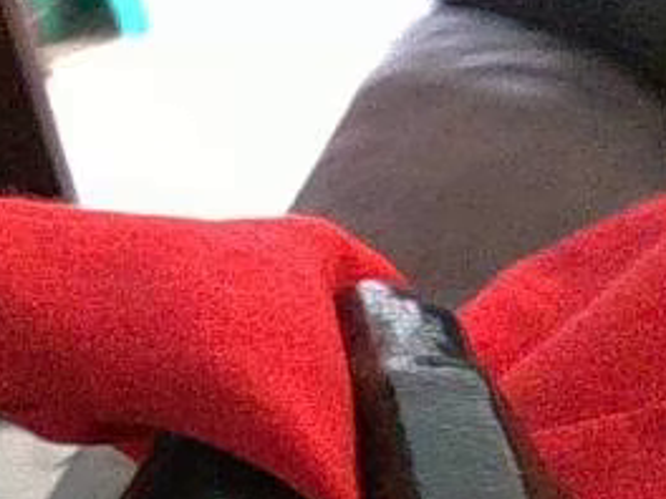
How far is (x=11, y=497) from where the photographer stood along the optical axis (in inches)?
29.18

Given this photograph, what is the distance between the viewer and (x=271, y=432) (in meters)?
0.062

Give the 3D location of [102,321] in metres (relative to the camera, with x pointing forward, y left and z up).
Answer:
(0.065, 0.015, -0.005)

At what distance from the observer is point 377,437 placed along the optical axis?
65 mm

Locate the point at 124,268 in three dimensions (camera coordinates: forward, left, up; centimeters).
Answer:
(6.9, 1.4, -0.1)

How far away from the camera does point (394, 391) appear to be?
2.64 inches

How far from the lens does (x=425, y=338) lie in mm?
74

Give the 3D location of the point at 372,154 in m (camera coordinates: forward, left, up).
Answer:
(0.646, -0.023, 0.060)

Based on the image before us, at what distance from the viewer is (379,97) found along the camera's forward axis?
2.472ft

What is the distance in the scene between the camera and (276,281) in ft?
0.247

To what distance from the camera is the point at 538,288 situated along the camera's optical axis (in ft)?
0.434

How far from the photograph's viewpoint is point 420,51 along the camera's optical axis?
822 millimetres
